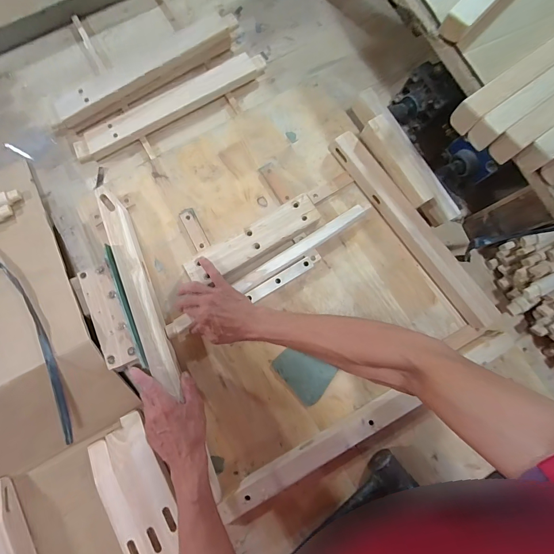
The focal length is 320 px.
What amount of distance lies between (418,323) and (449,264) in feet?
0.38

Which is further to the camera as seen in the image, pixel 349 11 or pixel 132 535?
pixel 349 11

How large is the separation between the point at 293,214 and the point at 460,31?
36.4 centimetres

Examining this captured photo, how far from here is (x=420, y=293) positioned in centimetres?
61.7

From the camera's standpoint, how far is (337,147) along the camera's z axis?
0.62 m

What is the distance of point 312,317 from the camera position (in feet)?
1.53

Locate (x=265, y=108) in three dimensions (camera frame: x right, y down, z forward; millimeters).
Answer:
(-25, -347, 654)

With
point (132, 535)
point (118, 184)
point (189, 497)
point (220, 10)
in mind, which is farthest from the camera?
point (220, 10)

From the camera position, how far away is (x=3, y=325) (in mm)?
492

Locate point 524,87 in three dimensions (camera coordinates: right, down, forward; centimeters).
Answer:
(33.9, -26.2, 45.8)

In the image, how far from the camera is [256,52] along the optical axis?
0.70 metres

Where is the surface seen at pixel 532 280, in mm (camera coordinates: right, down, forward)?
(449, 4, 600)

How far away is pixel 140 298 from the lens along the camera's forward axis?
1.779 feet

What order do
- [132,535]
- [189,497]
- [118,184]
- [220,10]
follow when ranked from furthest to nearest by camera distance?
1. [220,10]
2. [118,184]
3. [132,535]
4. [189,497]

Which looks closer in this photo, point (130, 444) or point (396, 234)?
point (130, 444)

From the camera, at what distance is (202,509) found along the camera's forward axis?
1.411ft

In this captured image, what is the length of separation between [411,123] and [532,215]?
296 millimetres

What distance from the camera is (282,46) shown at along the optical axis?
0.71 metres

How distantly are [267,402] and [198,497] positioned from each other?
0.581 feet

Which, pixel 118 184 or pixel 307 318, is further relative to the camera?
pixel 118 184

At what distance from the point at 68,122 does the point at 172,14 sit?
0.35 meters

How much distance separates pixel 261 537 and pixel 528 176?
27.37 inches

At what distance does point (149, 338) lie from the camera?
1.749 feet
